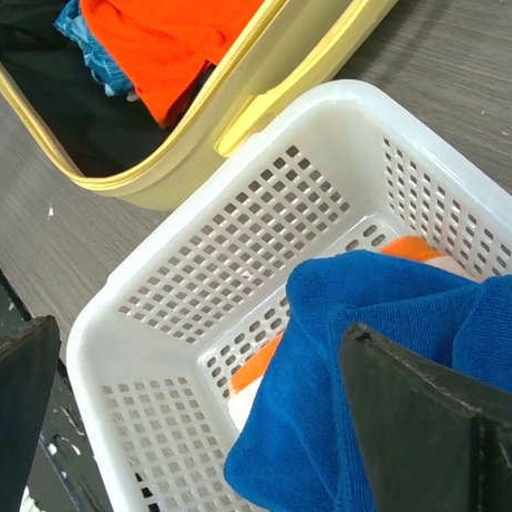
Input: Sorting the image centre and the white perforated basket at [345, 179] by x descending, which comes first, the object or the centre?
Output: The object
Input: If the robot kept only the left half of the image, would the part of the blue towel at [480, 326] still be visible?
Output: No
